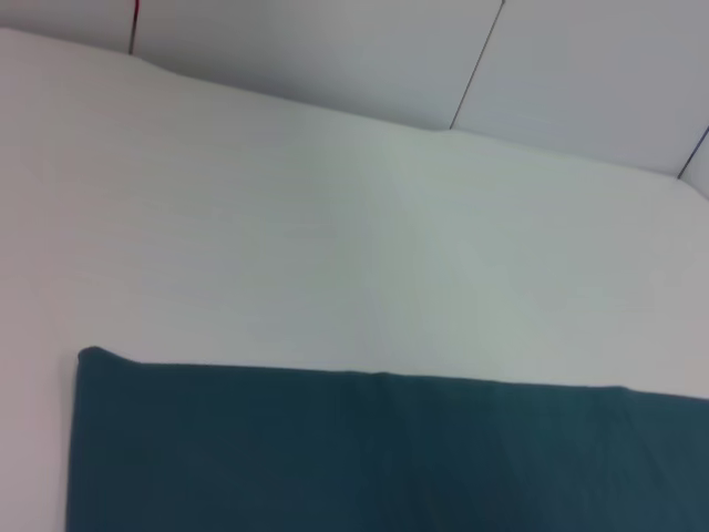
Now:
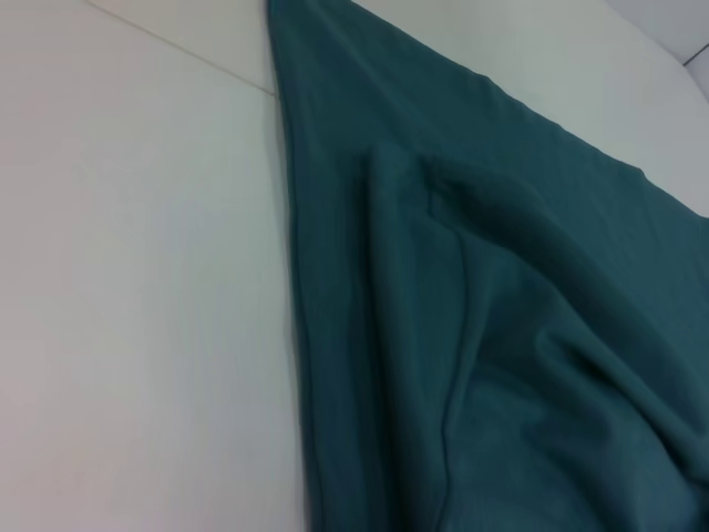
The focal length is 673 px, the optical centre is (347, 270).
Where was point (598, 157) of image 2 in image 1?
[557, 395]
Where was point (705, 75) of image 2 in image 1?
[704, 177]
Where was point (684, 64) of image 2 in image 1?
[677, 177]
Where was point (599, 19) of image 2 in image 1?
[554, 180]
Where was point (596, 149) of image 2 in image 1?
[553, 382]
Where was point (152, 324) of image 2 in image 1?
out of view
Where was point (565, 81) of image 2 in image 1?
[508, 296]
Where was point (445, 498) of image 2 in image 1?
out of view
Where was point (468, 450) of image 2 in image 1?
out of view
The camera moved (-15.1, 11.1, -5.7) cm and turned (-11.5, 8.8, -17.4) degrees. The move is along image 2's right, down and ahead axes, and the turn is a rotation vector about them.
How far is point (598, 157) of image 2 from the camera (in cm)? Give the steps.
Same point in image 1: (557, 395)
Lens distortion: small
Without the rotation = (557, 395) rotated by (11.5, -8.8, 17.4) degrees = (421, 297)
Shift in x = 421 - 598 = -177 px
Pixels from centre = 421 - 347 = 74 px
Depth = (focal length * move right - pixels from centre * move ahead) / shift = (673 * (-15.1) - 74 * (-5.7)) / (-177) = (-10162.3 - (-421.8)) / (-177) = -9740.5 / (-177) = 55.0 cm
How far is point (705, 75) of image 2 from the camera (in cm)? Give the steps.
Same point in image 1: (704, 177)
Lens distortion: small
Without the rotation = (704, 177) rotated by (11.5, -8.8, 17.4) degrees = (621, 141)
Shift in x = 621 - 705 = -84 px
Pixels from centre = 621 - 347 = 274 px
Depth = (focal length * move right - pixels from centre * move ahead) / shift = (673 * (-15.1) - 274 * (-5.7)) / (-84) = (-10162.3 - (-1561.8)) / (-84) = -8600.5 / (-84) = 102.4 cm
